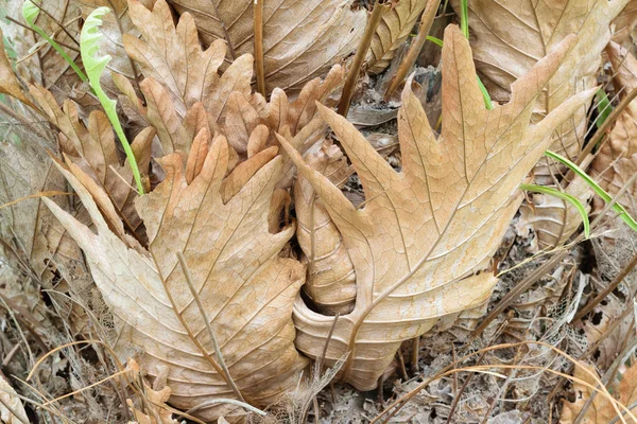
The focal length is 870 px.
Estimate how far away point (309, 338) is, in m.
0.690
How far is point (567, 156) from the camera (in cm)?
77.1
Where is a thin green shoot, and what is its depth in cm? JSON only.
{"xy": [95, 78], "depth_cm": 59.2}
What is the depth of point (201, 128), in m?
0.639
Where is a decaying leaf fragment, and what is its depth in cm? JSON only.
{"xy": [426, 213], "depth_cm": 63.9}
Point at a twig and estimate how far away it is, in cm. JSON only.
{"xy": [208, 328], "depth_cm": 64.0}
